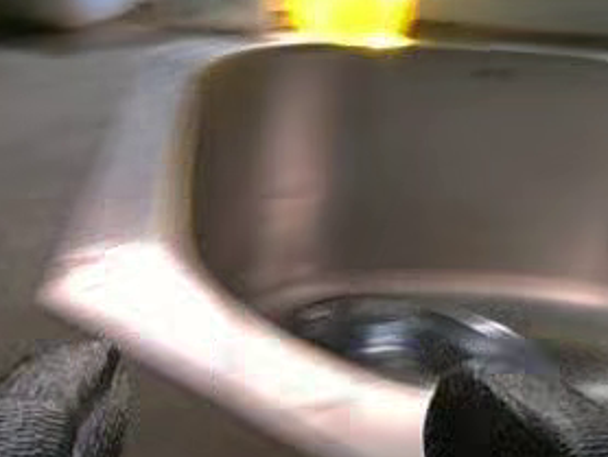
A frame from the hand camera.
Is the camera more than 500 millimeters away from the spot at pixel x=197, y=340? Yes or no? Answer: no
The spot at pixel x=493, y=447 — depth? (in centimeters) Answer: 8.9 centimeters from the camera.
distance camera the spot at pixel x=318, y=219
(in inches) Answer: 24.7 inches or so.
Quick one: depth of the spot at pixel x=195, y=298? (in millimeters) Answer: 226 millimeters.
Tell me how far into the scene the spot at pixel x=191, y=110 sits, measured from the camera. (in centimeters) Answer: Approximately 44.1 centimeters.
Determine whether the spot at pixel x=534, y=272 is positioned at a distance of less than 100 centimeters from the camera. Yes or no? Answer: yes
